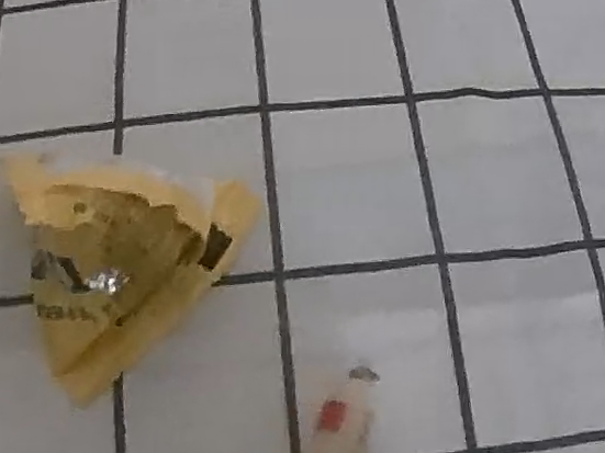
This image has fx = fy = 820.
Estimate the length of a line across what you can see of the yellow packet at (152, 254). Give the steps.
Real size ≈ 5.1 cm
Opposite edges: (32, 283), (247, 233)
Size in the image = √((247 − 32)² + (283 − 233)²) = 221 px
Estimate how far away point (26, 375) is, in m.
0.18
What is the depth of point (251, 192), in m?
0.20
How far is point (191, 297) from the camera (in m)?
0.18
